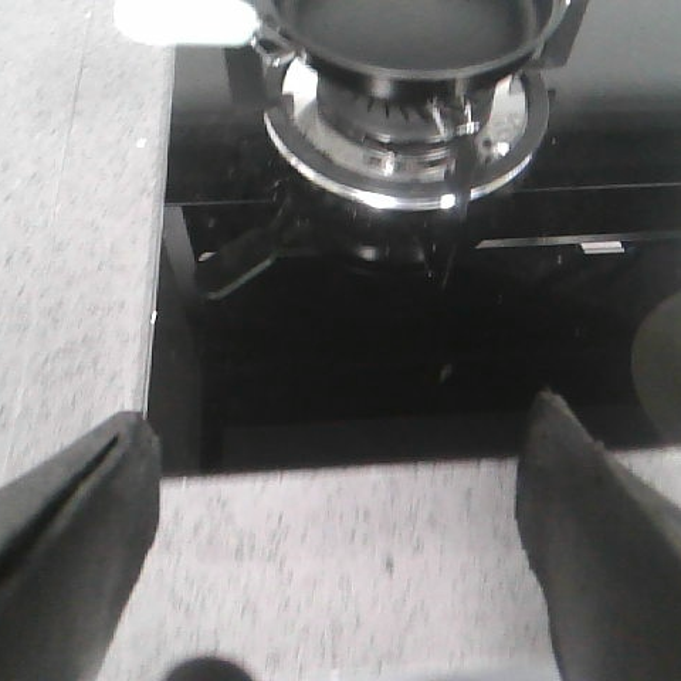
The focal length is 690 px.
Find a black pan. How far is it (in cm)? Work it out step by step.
Pixel: (382, 48)
Endpoints: (297, 49), (538, 49)
Span in pixels = 538 - 297 = 241 px
Real span ≈ 12.2 cm
Distance = focal length × real span / span in pixels = 690 × 12.2 / 241 = 34.9 cm
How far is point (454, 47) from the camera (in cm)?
37.4
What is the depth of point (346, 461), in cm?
32.2
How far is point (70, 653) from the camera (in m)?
0.086
